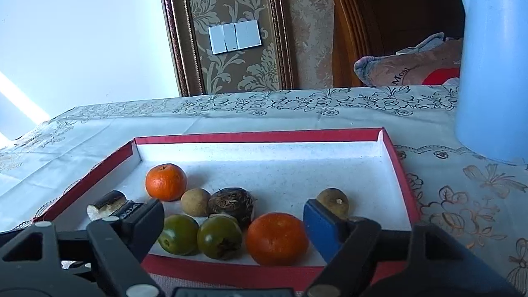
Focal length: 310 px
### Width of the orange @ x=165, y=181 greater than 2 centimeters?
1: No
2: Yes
2

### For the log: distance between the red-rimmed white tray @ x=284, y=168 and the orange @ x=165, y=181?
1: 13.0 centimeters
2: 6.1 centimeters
1

